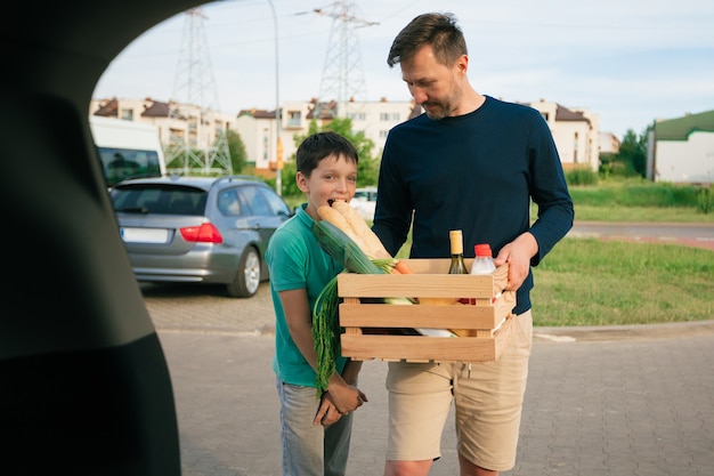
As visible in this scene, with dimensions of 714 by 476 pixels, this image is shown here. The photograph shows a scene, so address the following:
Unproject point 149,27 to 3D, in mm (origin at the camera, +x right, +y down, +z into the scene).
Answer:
(-1010, -1024, 4512)

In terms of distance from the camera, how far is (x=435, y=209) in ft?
11.9

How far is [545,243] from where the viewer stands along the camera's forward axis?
3.52 meters

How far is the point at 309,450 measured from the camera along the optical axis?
349 centimetres

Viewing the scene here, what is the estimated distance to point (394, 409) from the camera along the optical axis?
141 inches

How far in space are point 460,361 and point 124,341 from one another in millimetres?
2014

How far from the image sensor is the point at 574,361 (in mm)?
8391

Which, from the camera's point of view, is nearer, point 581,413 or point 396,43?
point 396,43

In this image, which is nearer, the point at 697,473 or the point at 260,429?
the point at 697,473

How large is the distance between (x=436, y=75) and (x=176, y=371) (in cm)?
522

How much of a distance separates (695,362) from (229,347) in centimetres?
437

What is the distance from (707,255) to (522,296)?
1530 centimetres

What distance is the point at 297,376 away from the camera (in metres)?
3.47

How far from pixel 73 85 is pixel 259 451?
8.56 ft

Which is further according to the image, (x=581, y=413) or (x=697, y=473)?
(x=581, y=413)

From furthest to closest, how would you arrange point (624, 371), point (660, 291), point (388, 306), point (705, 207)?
point (705, 207) → point (660, 291) → point (624, 371) → point (388, 306)

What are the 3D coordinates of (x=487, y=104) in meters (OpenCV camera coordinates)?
(0.51, -0.52, 3.62)

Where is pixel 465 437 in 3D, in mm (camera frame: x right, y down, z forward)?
(432, 791, 3664)

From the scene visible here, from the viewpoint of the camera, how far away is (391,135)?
12.4ft

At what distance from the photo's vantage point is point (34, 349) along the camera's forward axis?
4516 millimetres

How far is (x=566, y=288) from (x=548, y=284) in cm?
53

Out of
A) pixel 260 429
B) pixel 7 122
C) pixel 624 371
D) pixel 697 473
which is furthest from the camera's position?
pixel 624 371

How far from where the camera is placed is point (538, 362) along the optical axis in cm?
838
